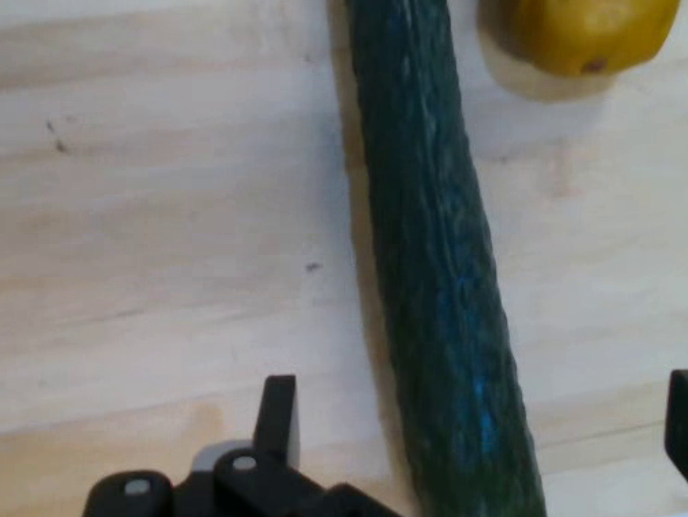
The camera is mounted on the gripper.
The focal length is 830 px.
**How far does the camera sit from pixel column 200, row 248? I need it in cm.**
Roughly 28.8 centimeters.

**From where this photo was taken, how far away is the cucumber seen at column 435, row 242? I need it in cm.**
Approximately 25.8 centimeters.

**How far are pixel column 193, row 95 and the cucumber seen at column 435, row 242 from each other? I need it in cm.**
About 10.9 centimeters.

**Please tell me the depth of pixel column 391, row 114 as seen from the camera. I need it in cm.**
That's 27.1 centimeters.

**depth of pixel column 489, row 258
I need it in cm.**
The depth is 26.3 centimeters.

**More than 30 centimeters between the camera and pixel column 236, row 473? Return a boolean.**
False

